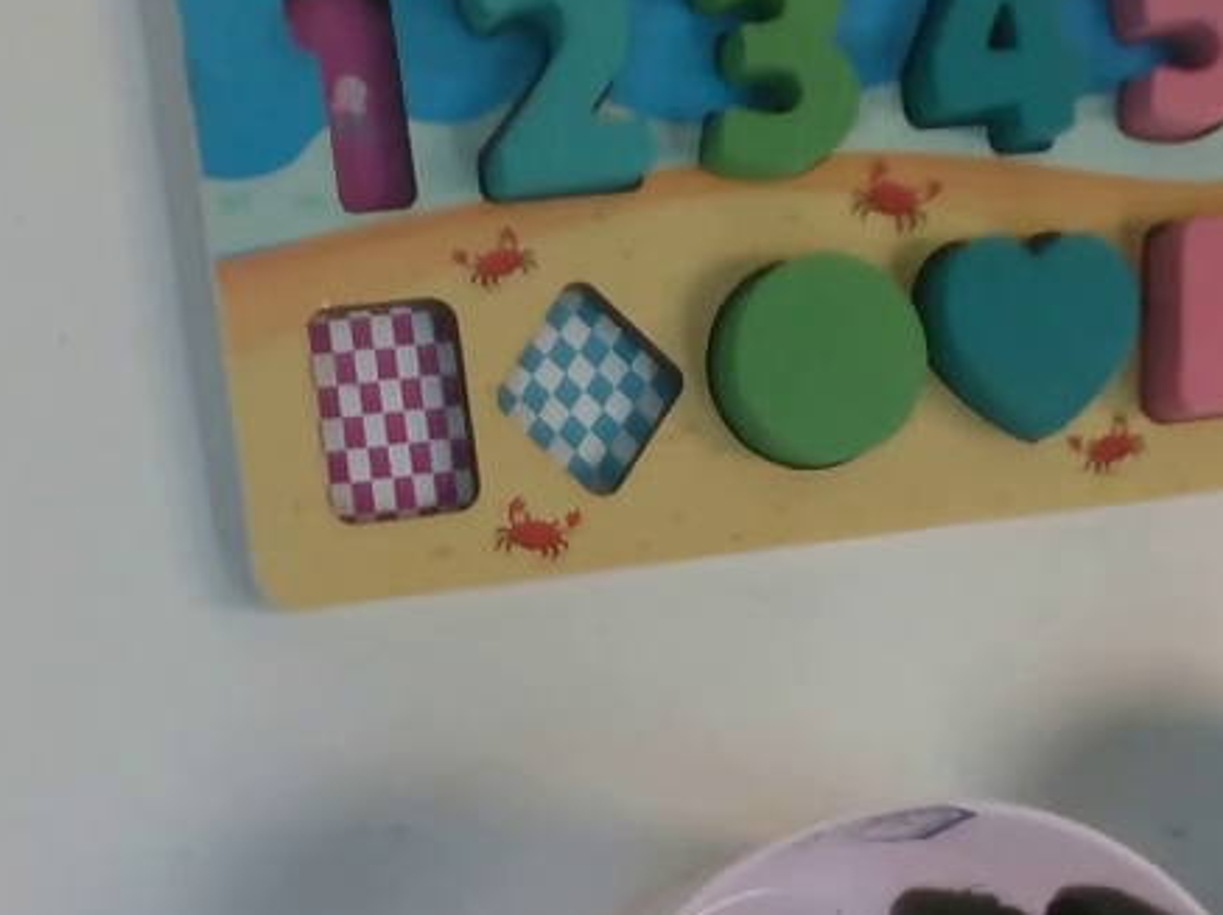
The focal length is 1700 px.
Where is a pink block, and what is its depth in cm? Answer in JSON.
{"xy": [1213, 353], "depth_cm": 29.0}
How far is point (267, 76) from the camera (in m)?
0.270
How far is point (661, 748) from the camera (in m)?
0.281
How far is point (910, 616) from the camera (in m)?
0.290
